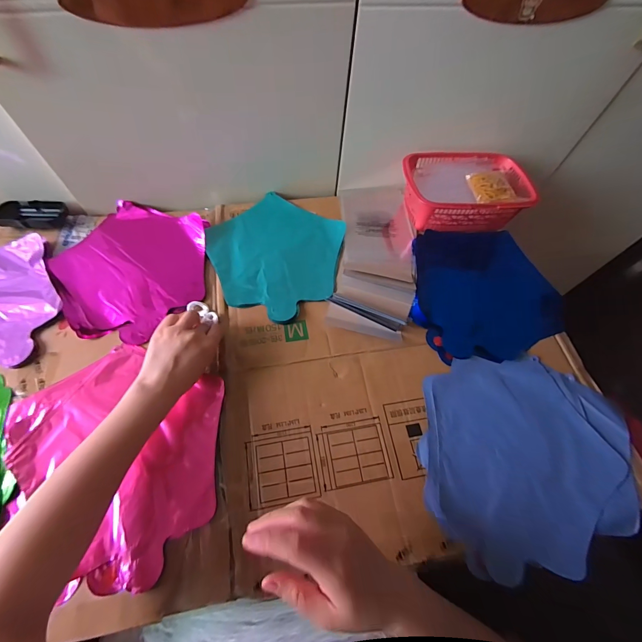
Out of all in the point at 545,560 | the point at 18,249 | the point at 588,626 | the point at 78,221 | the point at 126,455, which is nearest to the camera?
the point at 126,455

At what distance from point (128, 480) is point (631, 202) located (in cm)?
143.8

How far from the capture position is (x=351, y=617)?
228 mm

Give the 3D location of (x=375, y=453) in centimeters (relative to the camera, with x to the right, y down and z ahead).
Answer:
(6.8, 16.6, 39.6)

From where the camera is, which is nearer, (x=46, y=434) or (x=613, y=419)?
(x=46, y=434)

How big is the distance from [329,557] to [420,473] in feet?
0.646

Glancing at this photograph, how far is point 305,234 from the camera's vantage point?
1.800 ft

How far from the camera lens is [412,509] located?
37.4cm

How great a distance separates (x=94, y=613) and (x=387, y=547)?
0.308 m

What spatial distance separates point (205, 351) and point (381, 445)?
248 millimetres

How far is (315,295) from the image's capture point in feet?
1.601

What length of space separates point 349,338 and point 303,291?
0.345 ft

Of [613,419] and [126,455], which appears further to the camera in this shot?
[613,419]

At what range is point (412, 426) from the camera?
414 millimetres

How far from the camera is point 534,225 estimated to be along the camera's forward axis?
130.8 cm

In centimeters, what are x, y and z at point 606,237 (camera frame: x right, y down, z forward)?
(96.8, -28.4, 107.9)

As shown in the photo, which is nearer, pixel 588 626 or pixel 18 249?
pixel 18 249

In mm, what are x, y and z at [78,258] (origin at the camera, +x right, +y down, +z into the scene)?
(-392, -101, 501)

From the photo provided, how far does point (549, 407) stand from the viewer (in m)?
0.437

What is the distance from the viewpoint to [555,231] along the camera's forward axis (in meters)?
1.246

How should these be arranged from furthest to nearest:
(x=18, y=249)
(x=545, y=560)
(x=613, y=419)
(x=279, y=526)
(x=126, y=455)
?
(x=18, y=249) > (x=613, y=419) > (x=545, y=560) > (x=126, y=455) > (x=279, y=526)

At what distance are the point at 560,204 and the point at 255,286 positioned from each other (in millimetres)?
1280

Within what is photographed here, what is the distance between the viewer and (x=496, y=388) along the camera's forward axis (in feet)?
1.448
